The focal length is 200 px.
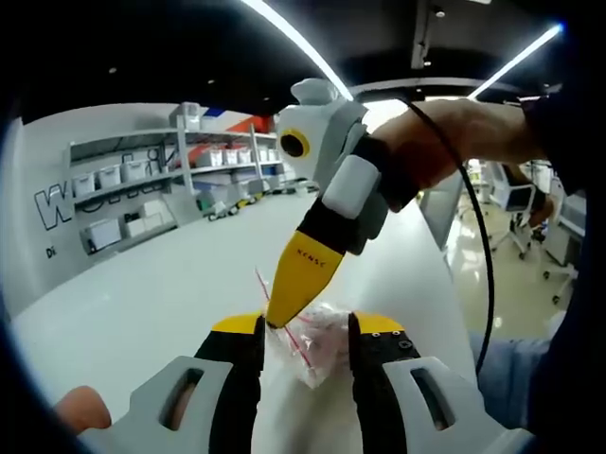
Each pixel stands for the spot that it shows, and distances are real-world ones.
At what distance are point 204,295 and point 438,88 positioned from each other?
6040 millimetres

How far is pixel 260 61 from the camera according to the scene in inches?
93.73

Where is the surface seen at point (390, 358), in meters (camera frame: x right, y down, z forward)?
(0.034, 0.053, 0.064)

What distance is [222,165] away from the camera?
105.02 inches

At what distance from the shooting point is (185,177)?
2.01 metres

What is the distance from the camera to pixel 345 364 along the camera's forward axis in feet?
0.42

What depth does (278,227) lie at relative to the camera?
0.60 meters

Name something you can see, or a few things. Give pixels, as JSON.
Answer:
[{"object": "clear resealable bag", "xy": [317, 342]}]

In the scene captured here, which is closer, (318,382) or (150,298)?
(318,382)

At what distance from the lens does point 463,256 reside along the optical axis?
167.4cm

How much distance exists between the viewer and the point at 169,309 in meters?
0.23

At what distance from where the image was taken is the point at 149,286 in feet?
1.04

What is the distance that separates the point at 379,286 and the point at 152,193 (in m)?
2.84

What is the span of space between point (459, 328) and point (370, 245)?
0.777 ft

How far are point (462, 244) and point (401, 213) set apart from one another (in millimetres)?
2174

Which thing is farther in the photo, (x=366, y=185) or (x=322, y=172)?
(x=322, y=172)

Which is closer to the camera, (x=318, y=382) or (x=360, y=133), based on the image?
(x=318, y=382)

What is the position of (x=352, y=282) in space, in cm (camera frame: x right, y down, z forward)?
(5.8, 7.0, 24.8)
